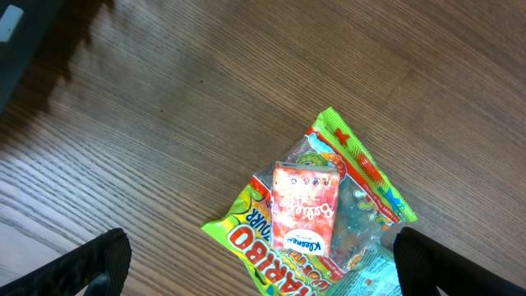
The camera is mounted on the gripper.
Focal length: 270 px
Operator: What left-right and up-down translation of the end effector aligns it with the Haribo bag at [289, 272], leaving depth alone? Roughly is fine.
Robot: right by 0.02 m, down by 0.14 m
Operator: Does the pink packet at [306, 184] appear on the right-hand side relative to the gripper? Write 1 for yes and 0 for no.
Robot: 1
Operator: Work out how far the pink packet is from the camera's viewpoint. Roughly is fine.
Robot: around 0.21 m
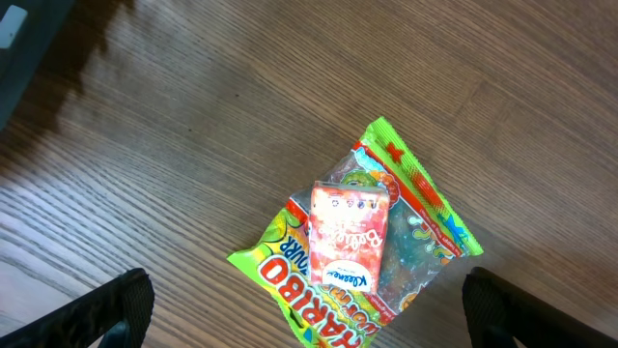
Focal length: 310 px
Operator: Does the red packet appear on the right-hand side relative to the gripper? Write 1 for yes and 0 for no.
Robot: 1
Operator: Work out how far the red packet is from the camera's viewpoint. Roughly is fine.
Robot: around 0.21 m
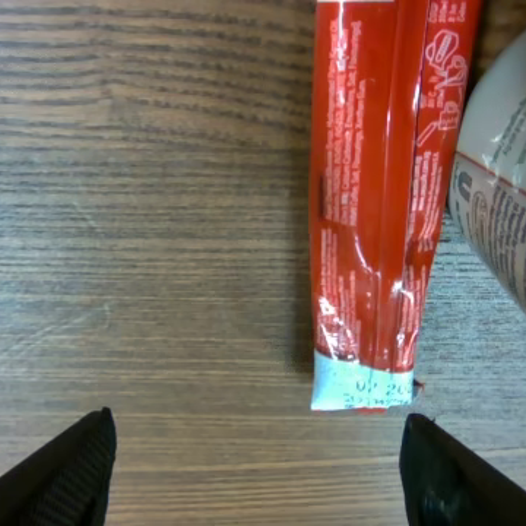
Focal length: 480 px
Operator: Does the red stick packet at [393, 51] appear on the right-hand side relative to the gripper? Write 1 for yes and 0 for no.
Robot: 1
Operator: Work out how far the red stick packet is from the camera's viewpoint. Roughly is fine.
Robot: around 0.09 m
